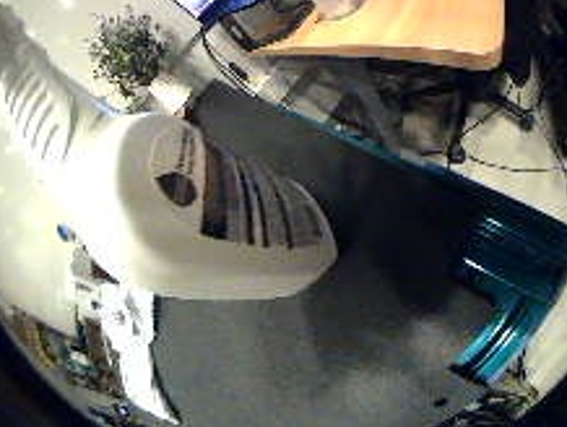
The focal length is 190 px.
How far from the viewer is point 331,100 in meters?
0.98

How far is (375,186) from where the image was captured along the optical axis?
0.14 meters

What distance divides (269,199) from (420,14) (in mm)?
301

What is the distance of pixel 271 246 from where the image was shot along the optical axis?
0.10 m

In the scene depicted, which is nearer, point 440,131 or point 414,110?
point 440,131

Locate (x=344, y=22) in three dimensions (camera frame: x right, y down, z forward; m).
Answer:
(0.106, -0.321, 0.217)

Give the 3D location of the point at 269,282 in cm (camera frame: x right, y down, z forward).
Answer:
(-0.7, 3.3, 9.8)

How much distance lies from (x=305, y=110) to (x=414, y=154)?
2.043 feet

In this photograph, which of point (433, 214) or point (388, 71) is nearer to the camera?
point (433, 214)

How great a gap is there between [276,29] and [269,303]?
2.062ft

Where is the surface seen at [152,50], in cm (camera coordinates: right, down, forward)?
(-41.3, -42.0, 37.4)

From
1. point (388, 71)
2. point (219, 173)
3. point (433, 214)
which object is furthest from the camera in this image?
point (388, 71)

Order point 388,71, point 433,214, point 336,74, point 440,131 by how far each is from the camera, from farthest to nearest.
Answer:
point 388,71
point 440,131
point 336,74
point 433,214

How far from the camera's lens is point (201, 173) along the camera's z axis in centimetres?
7.9

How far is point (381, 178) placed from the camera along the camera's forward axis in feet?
0.46

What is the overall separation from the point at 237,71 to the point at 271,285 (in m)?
0.52

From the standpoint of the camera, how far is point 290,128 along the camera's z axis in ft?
0.73

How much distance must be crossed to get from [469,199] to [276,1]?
0.82m

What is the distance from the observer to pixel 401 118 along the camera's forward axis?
0.86 meters

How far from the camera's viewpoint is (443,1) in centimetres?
9.8

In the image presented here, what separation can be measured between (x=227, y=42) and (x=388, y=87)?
962 mm

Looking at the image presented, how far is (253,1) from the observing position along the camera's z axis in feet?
0.73

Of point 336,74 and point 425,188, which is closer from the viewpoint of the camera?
point 425,188
